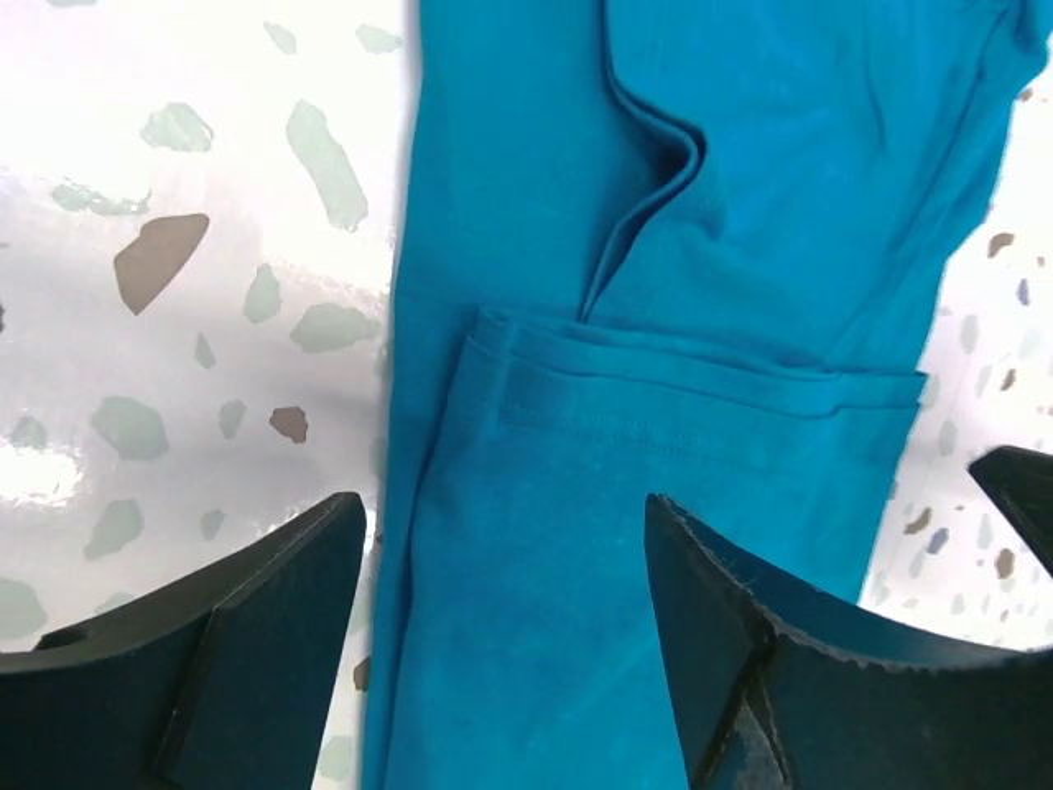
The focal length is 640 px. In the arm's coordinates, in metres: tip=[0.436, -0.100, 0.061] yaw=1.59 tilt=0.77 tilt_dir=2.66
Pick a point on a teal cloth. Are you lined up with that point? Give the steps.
Teal cloth: pixel (688, 214)
Where the gripper would land if lowered straight down: (446, 461)
Error right in the picture ≈ 0.079 m
Error up in the picture ≈ 0.072 m
Picture right, in the arm's axes = (cos(yaw), sin(yaw)) = (cos(1.59), sin(1.59)) = (-0.019, 1.000)
Picture up, in the arm's axes = (-sin(yaw), cos(yaw)) = (-1.000, -0.019)
Move = error right * picture right + error up * picture up = 0.079 * (-0.019, 1.000) + 0.072 * (-1.000, -0.019) = (-0.074, 0.078) m
New position = tip + move = (0.436, -0.100) + (-0.074, 0.078) = (0.362, -0.022) m
Length of the move = sqrt((-0.074)^2 + 0.078^2) = 0.108 m
Lined up (within 0.02 m)? 0.108 >= 0.02, so no
